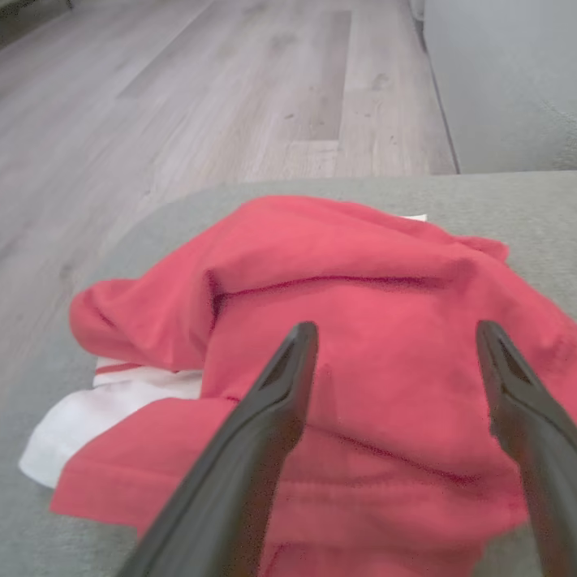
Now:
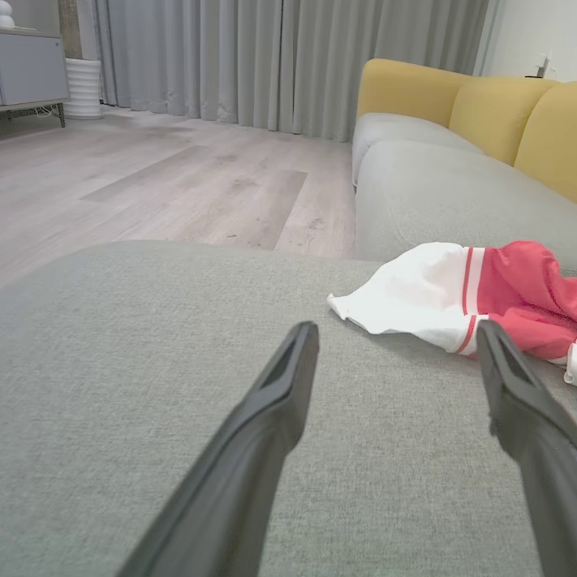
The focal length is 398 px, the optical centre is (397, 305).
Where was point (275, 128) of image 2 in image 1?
out of view
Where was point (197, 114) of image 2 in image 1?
out of view
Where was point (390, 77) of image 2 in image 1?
out of view
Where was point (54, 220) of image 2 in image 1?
[98, 131]
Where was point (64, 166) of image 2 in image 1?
[87, 59]
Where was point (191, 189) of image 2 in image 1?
[227, 61]
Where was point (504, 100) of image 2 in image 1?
out of view
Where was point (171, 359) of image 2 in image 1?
hidden
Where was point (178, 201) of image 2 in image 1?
[218, 80]
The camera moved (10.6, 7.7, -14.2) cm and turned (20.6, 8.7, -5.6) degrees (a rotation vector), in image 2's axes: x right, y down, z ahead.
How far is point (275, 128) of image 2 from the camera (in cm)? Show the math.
In image 1: out of view, so can't triangulate
Estimated depth ≈ 328.4 cm
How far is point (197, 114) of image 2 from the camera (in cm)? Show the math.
In image 1: out of view, so can't triangulate
Estimated depth ≈ 314.6 cm
